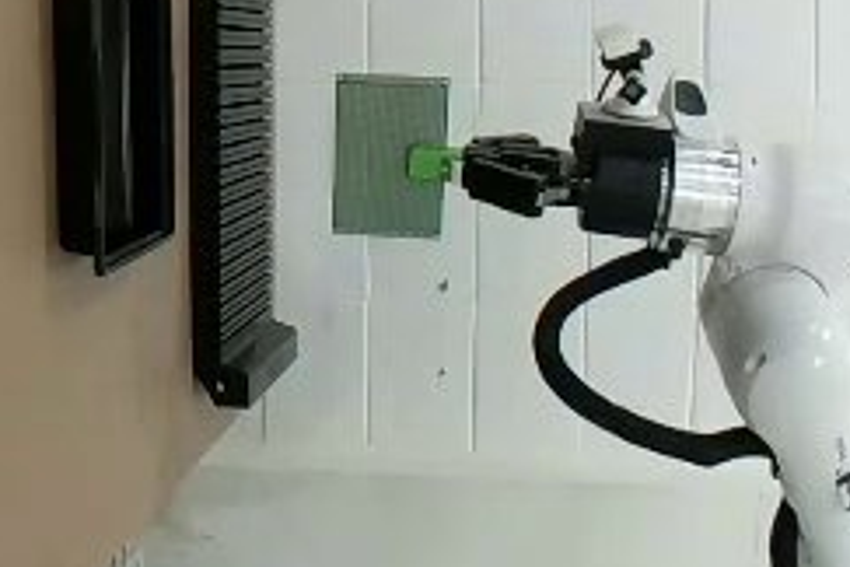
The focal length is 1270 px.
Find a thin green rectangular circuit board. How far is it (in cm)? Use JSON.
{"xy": [393, 159], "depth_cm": 88.6}
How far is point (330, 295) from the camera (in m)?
2.166
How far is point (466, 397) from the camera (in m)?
2.120
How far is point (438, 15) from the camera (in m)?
2.045
